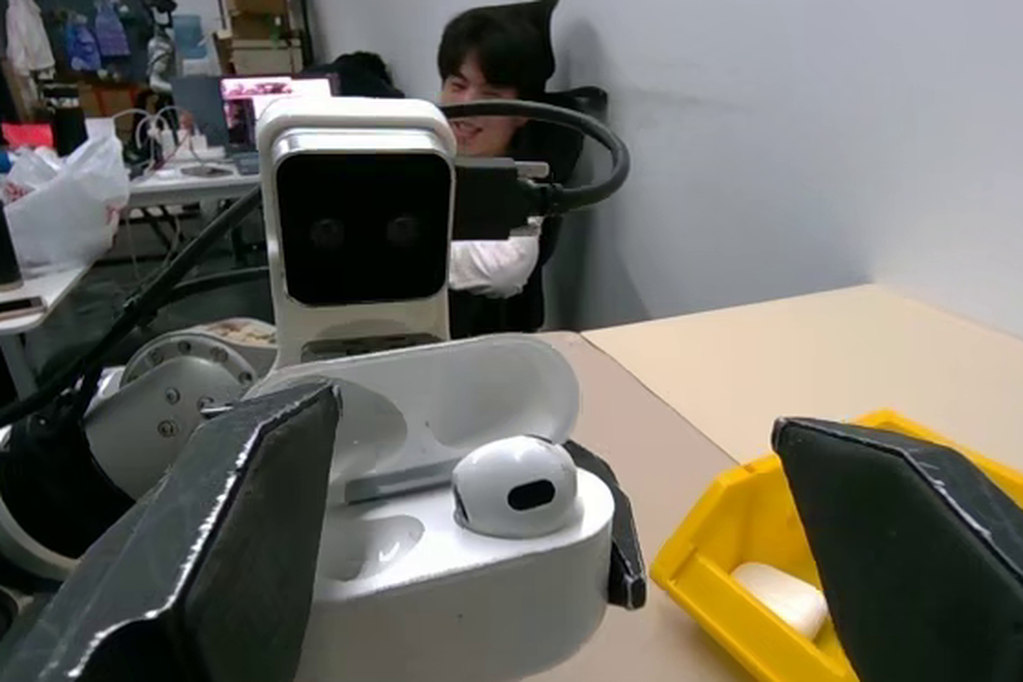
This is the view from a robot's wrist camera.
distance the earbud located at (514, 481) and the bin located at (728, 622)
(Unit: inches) That's roughly 10.3 in.
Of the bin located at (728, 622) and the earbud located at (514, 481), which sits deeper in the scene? The bin is the farther one.
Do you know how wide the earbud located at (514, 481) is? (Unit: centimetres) I'd put it at 1.8 cm.
